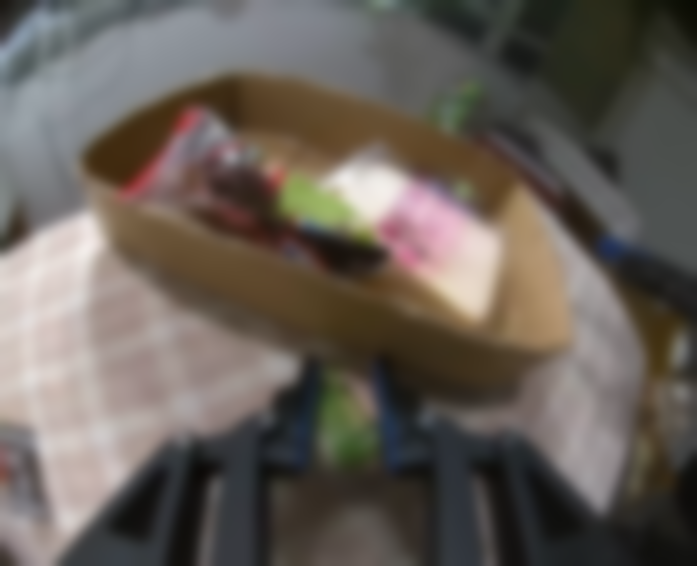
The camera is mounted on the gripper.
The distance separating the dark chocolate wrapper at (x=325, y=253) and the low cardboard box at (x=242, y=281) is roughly 38mm.
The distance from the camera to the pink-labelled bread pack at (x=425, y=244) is 132mm.
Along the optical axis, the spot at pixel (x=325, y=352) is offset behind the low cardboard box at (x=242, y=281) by 34mm.
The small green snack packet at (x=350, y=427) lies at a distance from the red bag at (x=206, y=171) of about 115mm.
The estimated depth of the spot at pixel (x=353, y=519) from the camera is 88mm.
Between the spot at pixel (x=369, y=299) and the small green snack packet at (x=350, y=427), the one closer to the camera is the spot at pixel (x=369, y=299).
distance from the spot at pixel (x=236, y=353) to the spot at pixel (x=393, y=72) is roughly 738mm
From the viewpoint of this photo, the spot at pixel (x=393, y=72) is 562mm away.
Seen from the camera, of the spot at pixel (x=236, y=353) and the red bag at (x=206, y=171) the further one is the spot at pixel (x=236, y=353).
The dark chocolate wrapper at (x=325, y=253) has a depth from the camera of 79mm.
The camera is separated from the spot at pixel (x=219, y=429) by 98mm.
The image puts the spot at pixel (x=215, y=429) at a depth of 97mm.
